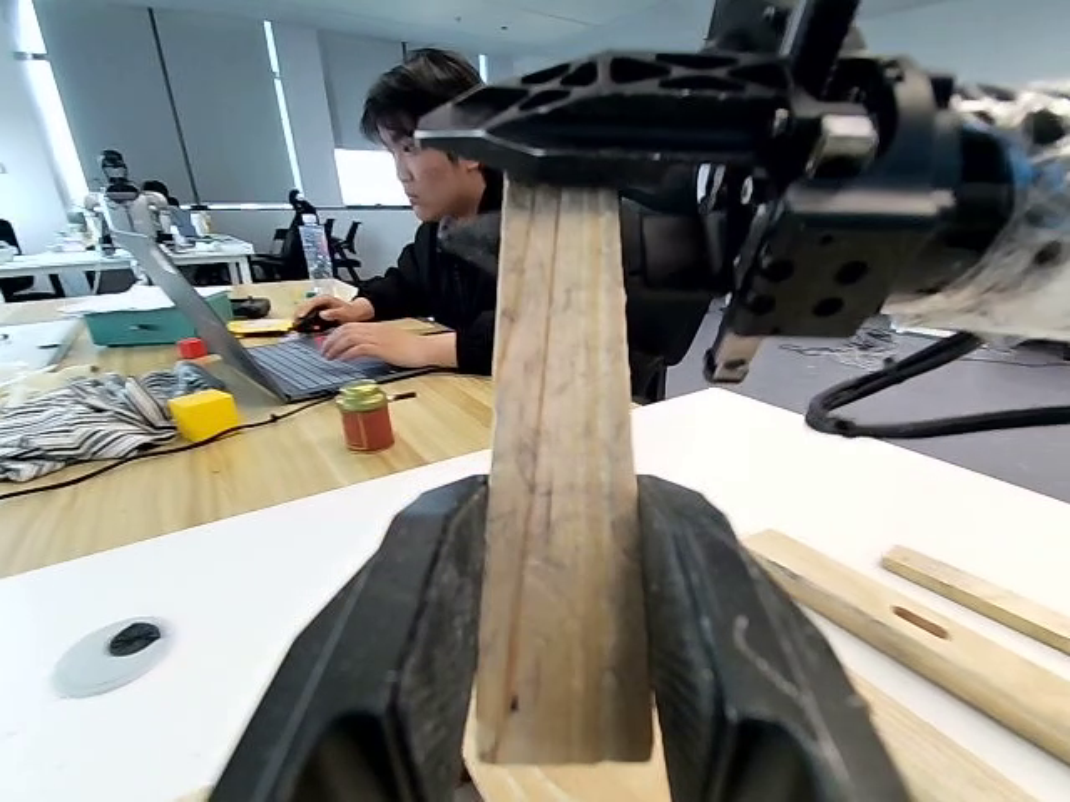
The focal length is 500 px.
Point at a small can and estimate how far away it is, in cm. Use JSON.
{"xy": [361, 401], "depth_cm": 54.1}
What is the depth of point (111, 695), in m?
0.265
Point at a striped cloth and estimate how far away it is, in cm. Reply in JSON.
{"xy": [109, 416], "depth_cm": 55.3}
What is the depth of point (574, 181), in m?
0.113
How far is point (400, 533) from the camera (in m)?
0.073
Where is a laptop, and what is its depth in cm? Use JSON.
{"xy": [291, 368], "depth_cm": 78.6}
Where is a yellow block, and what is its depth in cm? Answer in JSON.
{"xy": [206, 413], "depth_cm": 57.0}
